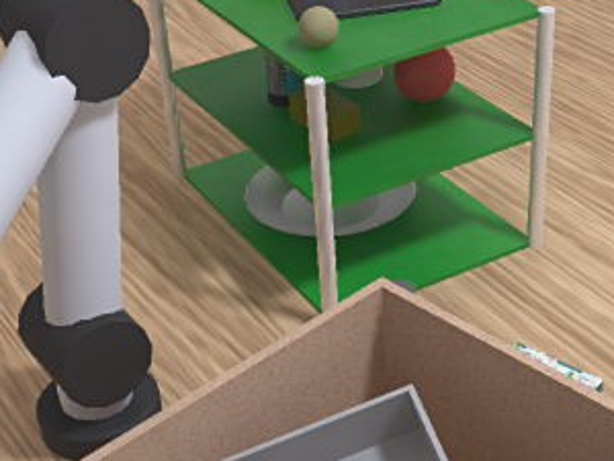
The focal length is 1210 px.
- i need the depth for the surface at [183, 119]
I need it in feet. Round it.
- 6 ft.
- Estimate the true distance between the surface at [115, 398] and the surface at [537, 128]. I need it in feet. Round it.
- 2 ft.
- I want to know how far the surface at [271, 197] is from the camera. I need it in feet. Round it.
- 5 ft.
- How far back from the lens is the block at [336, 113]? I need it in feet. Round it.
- 4 ft.
